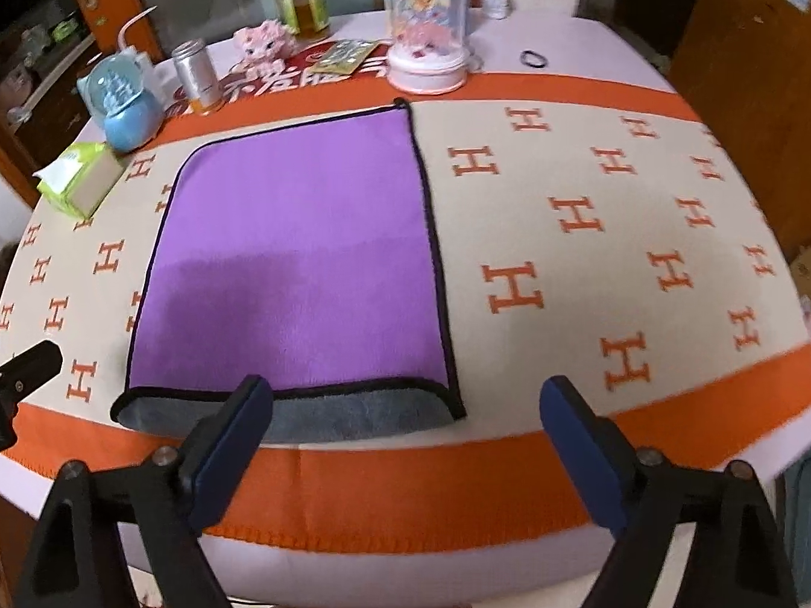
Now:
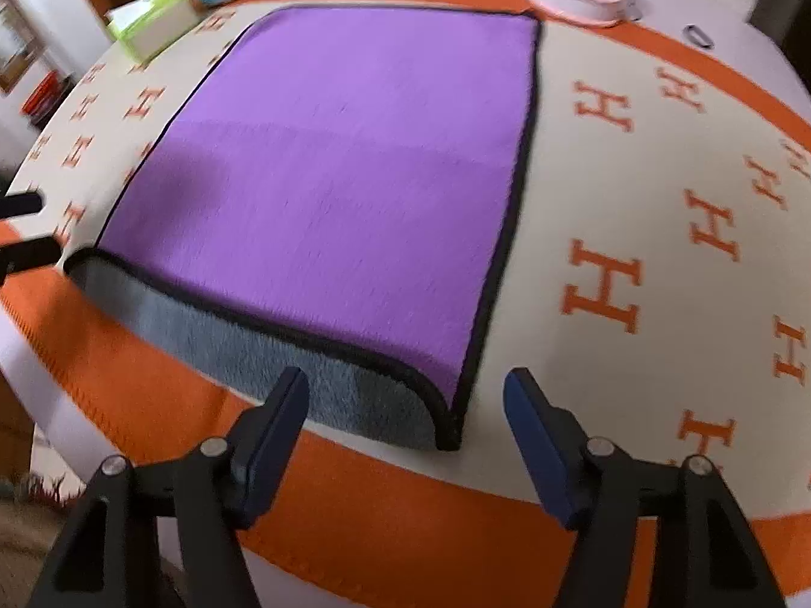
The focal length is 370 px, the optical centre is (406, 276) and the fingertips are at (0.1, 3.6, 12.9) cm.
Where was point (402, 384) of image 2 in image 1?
[417, 388]
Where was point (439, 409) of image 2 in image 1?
[446, 394]
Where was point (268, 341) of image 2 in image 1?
[325, 399]
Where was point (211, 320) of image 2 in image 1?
[277, 403]
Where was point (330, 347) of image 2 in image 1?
[363, 386]
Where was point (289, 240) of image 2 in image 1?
[300, 331]
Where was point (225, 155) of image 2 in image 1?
[217, 286]
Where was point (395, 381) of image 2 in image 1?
[412, 388]
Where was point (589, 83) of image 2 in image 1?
[458, 146]
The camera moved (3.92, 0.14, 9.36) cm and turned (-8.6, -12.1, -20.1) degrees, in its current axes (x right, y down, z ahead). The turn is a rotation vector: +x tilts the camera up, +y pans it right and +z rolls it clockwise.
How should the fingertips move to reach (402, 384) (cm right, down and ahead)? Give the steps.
In image 1: (417, 388)
Lens distortion: small
Corrected for the turn = (417, 388) rotated by (8.6, 12.1, 20.1) degrees = (464, 342)
Parallax in x = 464 - 402 = 62 px
Pixels from centre = 464 - 406 = 58 px
Depth = (focal length × move right - pixels from centre × move ahead) / parallax = (370 × 3.92 - 58 × 9.36) / 62 = (1450.4 - 542.88) / 62 = 907.52 / 62 = 14.6 cm
Right of the camera = (x - centre x) × depth / focal length = (402 - 406) × 14.6 / 370 = -0.2 cm
Down from the camera = (y - centre y) × depth / focal length = (384 - 276) × 14.6 / 370 = 4.3 cm
Offset = (right, down, depth) - fingertips = (-0.2, 4.3, 14.6) - (0.1, 3.6, 12.9) = (-0.3, 0.7, 1.7) cm
Between the fingers? maybe
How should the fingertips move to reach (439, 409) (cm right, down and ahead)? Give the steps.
In image 1: (446, 394)
Lens distortion: small
Corrected for the turn = (446, 394) rotated by (8.6, 12.1, 20.1) degrees = (489, 359)
Parallax in x = 489 - 439 = 50 px
Pixels from centre = 489 - 406 = 83 px
Depth = (focal length × move right - pixels from centre × move ahead) / parallax = (370 × 3.92 - 83 × 9.36) / 50 = (1450.4 - 776.88) / 50 = 673.52 / 50 = 13.5 cm
Right of the camera ≈ 1.3 cm
Down from the camera ≈ 5.1 cm
Offset = (right, down, depth) - fingertips = (1.3, 5.1, 13.5) - (0.1, 3.6, 12.9) = (1.2, 1.5, 0.6) cm
Between the fingers? maybe
